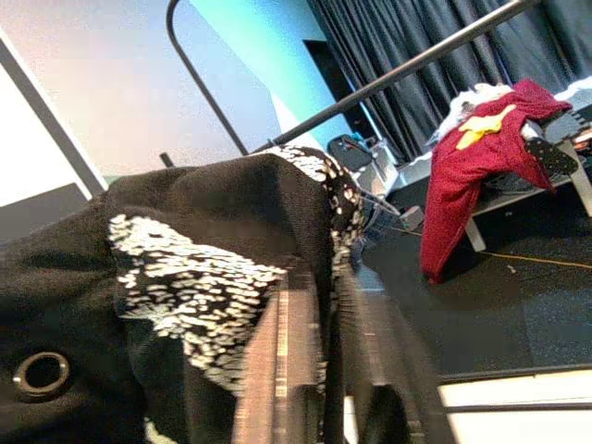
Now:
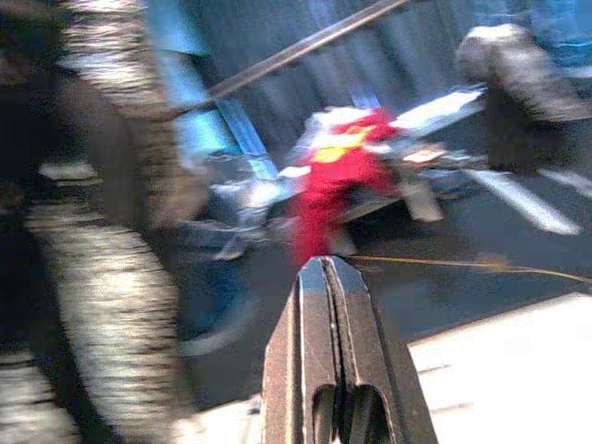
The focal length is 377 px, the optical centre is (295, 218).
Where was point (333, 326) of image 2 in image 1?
moved
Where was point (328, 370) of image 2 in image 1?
moved
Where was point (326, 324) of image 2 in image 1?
moved
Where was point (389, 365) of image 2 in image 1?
on the gripper
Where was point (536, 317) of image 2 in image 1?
out of view
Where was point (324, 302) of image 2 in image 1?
moved
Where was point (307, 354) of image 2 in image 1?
moved
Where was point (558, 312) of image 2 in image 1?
out of view
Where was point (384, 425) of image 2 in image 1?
on the gripper
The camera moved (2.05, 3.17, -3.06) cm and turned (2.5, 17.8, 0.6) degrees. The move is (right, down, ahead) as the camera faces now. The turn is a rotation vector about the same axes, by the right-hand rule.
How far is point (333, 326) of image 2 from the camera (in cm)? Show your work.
In image 1: it moved, so can't triangulate
Depth by eye ≈ 7.8 cm
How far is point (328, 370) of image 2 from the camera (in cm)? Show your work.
In image 1: it moved, so can't triangulate
Depth by eye ≈ 7.1 cm
